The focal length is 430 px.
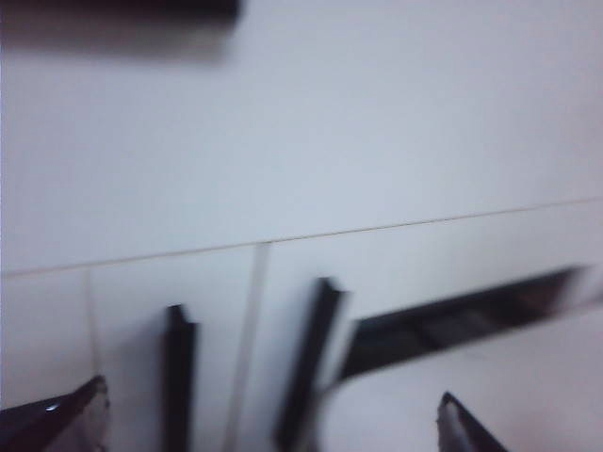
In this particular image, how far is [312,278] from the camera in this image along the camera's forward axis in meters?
0.220

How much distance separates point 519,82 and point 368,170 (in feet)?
0.291

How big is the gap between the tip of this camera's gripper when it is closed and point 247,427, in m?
0.201

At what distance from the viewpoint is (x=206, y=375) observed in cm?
22.4

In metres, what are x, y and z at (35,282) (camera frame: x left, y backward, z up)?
(0.096, -0.151, -0.020)

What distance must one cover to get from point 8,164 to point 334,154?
0.115m

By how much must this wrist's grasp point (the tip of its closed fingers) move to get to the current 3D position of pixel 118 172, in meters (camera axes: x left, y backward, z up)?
(0.055, -0.049, 0.056)

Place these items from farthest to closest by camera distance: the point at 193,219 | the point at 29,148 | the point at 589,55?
the point at 589,55 > the point at 193,219 > the point at 29,148

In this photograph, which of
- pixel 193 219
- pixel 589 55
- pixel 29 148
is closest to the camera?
pixel 29 148

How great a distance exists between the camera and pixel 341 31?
0.154 m

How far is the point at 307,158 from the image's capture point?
176 mm

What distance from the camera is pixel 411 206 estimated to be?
224mm

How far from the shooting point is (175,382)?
19.9 centimetres

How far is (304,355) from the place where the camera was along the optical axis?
0.246m

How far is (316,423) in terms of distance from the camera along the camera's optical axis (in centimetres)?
24.5

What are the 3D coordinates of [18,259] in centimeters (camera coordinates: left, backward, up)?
(9.7, -14.4, -1.1)

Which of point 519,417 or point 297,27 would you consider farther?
point 519,417

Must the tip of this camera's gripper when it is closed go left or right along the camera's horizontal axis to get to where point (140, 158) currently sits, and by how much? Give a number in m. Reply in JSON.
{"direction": "left", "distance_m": 0.048}

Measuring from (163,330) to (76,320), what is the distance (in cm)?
3.6

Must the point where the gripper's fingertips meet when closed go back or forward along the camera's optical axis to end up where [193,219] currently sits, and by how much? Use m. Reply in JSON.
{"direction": "forward", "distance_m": 0.072}

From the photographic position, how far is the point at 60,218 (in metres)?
0.143

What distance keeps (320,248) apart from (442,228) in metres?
0.081

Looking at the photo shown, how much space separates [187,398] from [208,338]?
0.101 ft

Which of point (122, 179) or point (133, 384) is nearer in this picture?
point (122, 179)

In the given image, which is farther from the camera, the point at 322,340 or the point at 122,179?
the point at 322,340

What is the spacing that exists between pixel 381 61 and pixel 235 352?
15.8 centimetres

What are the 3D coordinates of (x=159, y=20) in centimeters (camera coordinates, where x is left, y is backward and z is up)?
(4.3, -12.4, 6.0)
